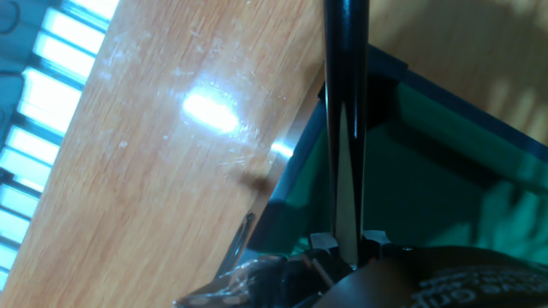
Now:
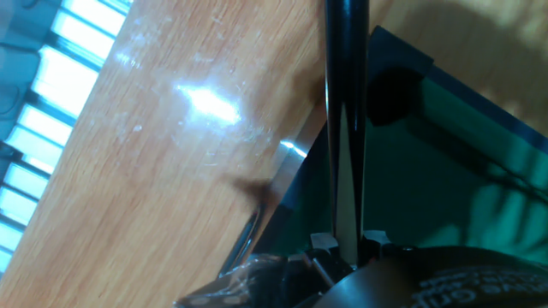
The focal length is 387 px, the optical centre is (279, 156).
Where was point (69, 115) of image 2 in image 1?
[58, 134]
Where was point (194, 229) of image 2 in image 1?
[185, 241]
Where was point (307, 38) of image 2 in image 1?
[287, 46]
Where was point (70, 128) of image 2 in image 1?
[58, 147]
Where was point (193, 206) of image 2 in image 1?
[182, 218]
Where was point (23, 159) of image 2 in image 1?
[14, 180]
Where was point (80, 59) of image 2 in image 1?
[63, 79]
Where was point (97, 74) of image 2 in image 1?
[80, 92]
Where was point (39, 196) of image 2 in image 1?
[31, 215]
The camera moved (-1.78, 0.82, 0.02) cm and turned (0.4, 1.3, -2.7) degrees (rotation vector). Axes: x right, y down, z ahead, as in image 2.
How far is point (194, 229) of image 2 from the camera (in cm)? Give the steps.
In image 1: (185, 241)
Lens distortion: small
Corrected for the turn = (185, 241) rotated by (-0.4, -1.3, 2.7) degrees = (171, 240)
Disparity in x = 171 − 194 = -23 px
Pixels from centre = 171 − 279 = -108 px
Depth = (focal length × move right − pixels from centre × move ahead) / disparity = (387 × (-1.78) − (-108) × 0.02) / (-23) = (-688.86 − (-2.16)) / (-23) = -686.7 / (-23) = 29.9 cm
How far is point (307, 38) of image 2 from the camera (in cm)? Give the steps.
In image 1: (287, 46)
Lens distortion: small
Corrected for the turn = (287, 46) rotated by (-0.4, -1.3, 2.7) degrees = (283, 49)
Disparity in x = 283 − 307 = -24 px
Pixels from centre = 283 − 279 = 4 px
Depth = (focal length × move right − pixels from centre × move ahead) / disparity = (387 × (-1.78) − 4 × 0.02) / (-24) = (-688.86 − 0.08) / (-24) = -688.94 / (-24) = 28.7 cm
